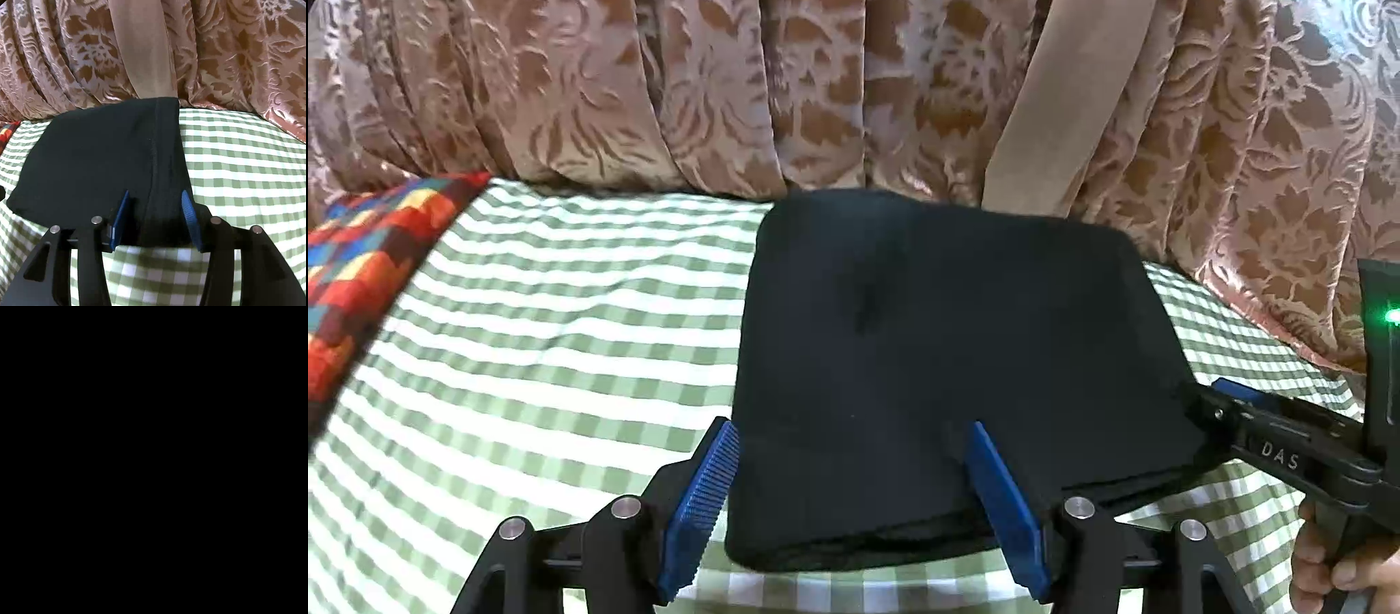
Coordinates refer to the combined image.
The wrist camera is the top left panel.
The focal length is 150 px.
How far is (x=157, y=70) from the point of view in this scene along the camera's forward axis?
25.1 centimetres

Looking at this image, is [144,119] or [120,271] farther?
[144,119]

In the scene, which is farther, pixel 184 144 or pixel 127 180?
pixel 184 144

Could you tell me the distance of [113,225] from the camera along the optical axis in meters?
0.07

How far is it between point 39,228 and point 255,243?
264 mm

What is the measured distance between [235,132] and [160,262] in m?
0.25

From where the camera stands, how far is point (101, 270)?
4.2cm

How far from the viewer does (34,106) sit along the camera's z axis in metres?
0.34

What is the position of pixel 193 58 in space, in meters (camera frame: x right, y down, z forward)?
(0.075, -0.178, 0.222)

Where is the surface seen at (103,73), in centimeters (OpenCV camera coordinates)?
(-11.2, -17.8, 27.6)

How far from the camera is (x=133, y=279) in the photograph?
0.11 meters

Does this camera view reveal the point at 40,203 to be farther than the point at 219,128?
No

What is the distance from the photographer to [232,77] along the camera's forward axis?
0.24 meters

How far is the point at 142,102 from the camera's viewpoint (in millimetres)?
211

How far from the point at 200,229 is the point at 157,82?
0.28 metres

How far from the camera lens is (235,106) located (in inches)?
11.75
